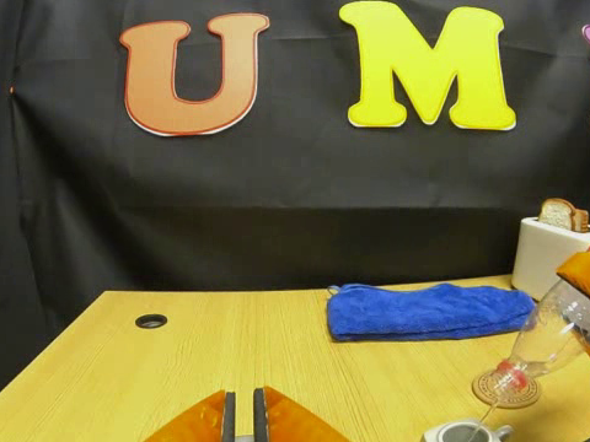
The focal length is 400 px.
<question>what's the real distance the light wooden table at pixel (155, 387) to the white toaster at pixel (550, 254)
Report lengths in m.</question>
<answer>~0.660 m</answer>
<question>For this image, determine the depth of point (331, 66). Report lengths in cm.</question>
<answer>~67.9 cm</answer>
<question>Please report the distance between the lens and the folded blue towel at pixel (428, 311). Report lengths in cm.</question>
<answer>~55.4 cm</answer>
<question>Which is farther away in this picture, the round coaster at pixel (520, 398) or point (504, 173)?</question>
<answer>Point (504, 173)</answer>
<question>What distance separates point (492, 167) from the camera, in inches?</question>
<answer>~26.7 in</answer>
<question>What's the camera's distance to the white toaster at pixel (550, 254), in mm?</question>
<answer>~583 mm</answer>
